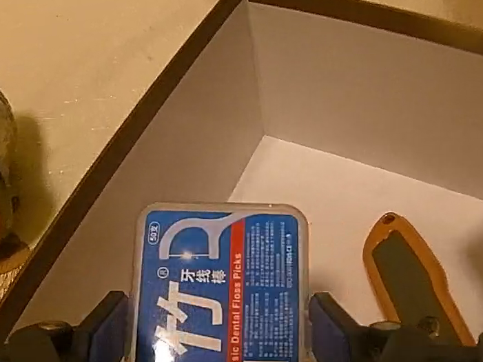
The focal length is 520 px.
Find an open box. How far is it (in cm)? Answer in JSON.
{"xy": [167, 98], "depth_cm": 21.2}
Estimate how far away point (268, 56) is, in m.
0.271
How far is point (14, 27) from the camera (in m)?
0.459
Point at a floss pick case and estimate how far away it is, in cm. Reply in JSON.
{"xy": [225, 319], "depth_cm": 14.2}
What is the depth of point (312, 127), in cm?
30.2
